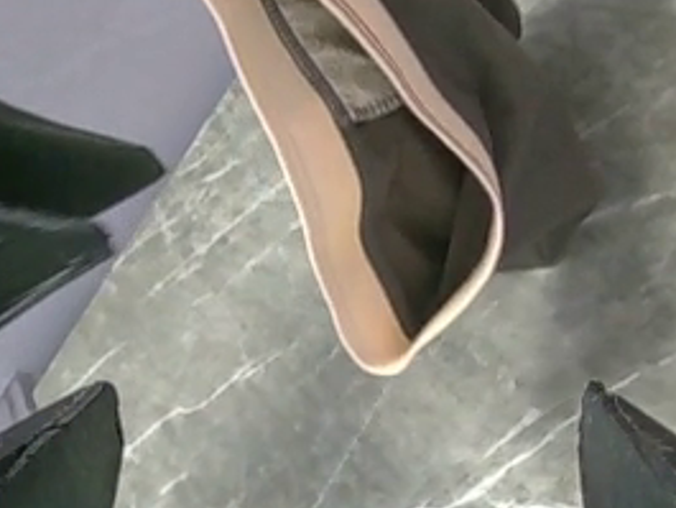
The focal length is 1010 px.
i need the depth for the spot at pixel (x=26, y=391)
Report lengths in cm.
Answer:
Maybe 77.0 centimetres.
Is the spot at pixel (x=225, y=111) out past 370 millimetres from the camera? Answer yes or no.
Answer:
yes
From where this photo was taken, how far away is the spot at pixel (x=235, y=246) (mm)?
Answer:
The spot at pixel (x=235, y=246) sits about 632 millimetres away.
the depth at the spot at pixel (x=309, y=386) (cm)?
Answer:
It's 54.1 centimetres away.
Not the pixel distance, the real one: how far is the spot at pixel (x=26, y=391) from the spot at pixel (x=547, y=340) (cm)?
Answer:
approx 47.2 centimetres
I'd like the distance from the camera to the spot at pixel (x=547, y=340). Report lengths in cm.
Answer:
Somewhere near 43.9 centimetres.
